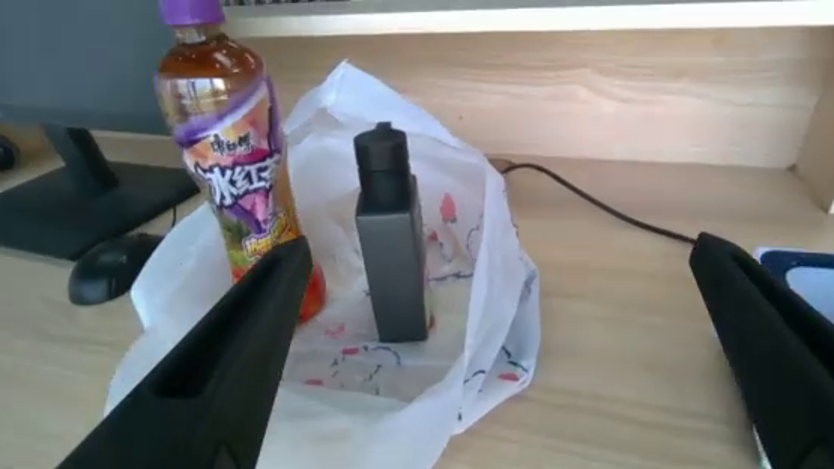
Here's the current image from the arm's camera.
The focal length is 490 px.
Query: If you cut the photo vertically between the bottle label at column 232, row 142 and the dark bottle at column 388, row 202, would the dark bottle at column 388, row 202 be on the left-hand piece?
Result: no
Query: In a mirror-image copy of the picture, is the bottle label at column 232, row 142 farther left than the dark bottle at column 388, row 202?
Result: no
